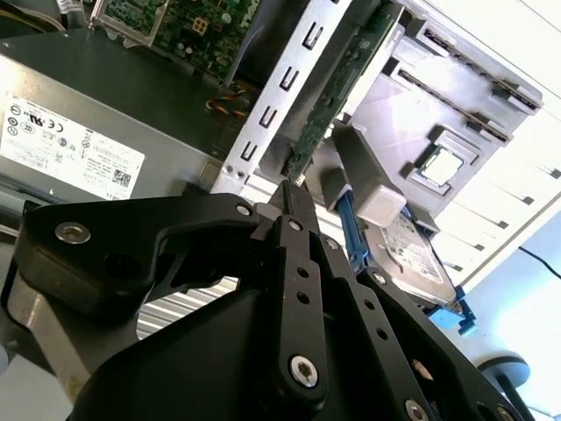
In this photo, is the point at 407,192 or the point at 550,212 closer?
the point at 407,192

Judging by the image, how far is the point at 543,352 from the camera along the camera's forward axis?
1891 mm

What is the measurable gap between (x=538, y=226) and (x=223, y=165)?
0.425 m

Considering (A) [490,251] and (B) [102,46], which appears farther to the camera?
(A) [490,251]

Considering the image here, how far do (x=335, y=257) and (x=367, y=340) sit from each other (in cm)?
4.0

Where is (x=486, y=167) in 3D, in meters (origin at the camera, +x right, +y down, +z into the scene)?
(0.230, -0.048, 0.384)

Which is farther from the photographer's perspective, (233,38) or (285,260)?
(233,38)

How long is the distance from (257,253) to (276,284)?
0.029 meters

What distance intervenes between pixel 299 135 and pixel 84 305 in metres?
0.308

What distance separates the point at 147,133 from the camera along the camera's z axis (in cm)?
20.1

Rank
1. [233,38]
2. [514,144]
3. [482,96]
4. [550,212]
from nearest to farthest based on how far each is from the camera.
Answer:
1. [233,38]
2. [482,96]
3. [514,144]
4. [550,212]

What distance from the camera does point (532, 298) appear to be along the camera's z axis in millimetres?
1666

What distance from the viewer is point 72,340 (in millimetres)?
61

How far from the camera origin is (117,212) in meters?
0.083

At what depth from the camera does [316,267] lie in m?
0.097

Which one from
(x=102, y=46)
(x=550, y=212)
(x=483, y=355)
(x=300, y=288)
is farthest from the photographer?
(x=483, y=355)

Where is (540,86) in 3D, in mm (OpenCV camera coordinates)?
(258, -122, 339)

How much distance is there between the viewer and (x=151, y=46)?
11.34 inches

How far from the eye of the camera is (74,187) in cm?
21.9

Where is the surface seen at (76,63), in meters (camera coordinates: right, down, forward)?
(-0.127, -0.091, 0.214)

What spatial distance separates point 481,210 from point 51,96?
0.438 metres

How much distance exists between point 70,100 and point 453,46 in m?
0.297

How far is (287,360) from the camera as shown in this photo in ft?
0.204
